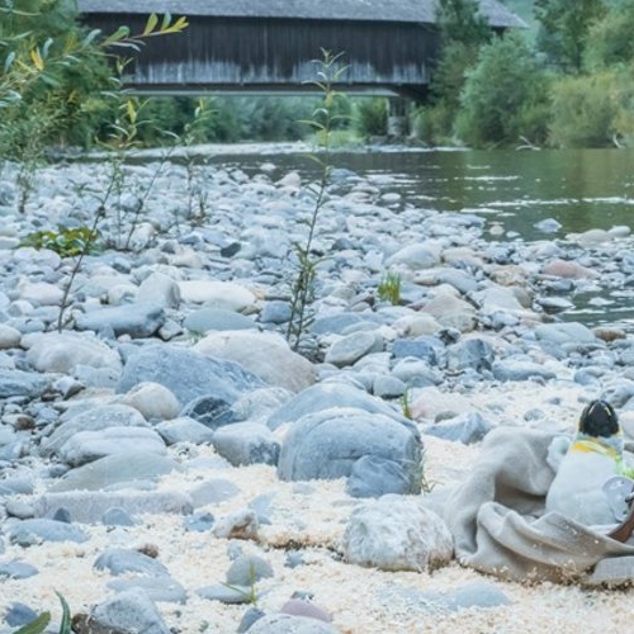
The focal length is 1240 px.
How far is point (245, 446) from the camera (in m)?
3.969
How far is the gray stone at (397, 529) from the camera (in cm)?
308.4
